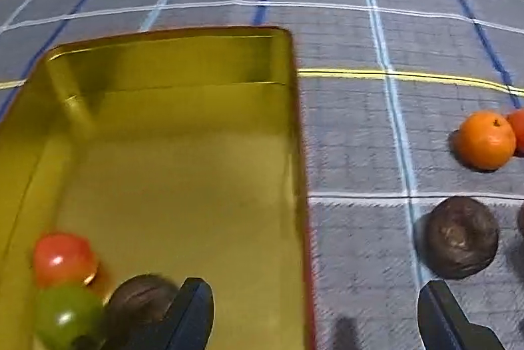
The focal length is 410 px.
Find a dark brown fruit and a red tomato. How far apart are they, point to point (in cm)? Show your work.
Dark brown fruit: pixel (461, 231), depth ≈ 18.8 cm
Red tomato: pixel (65, 258), depth ≈ 16.6 cm
Offset in the image plane ≈ 19.0 cm
Depth offset = 18.8 − 16.6 = 2.2 cm
Straight-line distance = √(offset in the image plane² + depth offset²) = √(19.0² + 2.2²) = 19.1 cm
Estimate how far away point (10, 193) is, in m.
0.195
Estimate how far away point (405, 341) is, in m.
0.178
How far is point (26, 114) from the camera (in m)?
0.211
